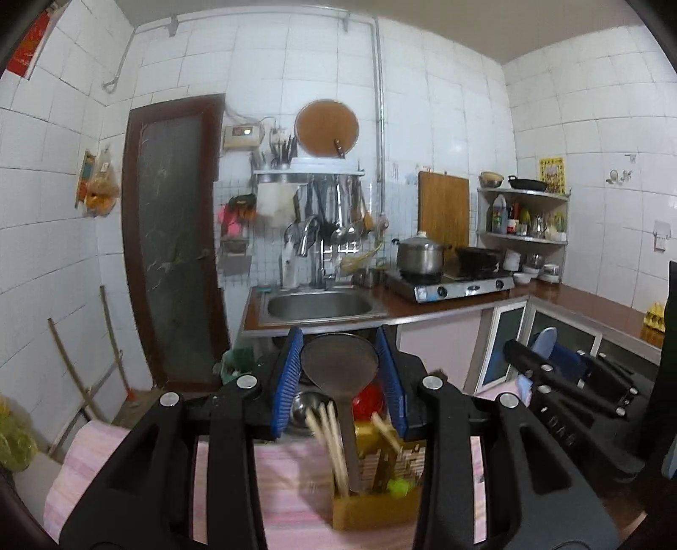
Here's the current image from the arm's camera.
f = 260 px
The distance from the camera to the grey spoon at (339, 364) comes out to twelve centimetres.
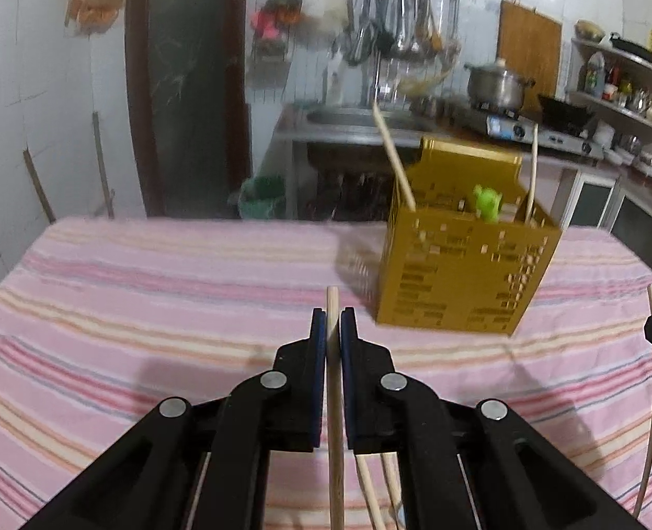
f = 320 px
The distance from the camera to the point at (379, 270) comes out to thirty-seven centimetres.
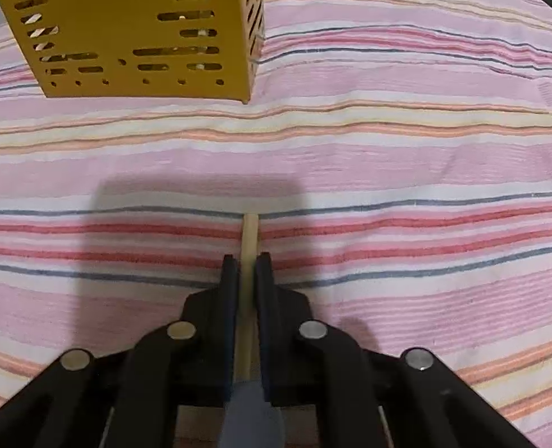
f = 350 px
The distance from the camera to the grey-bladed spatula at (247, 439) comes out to ten centimetres.
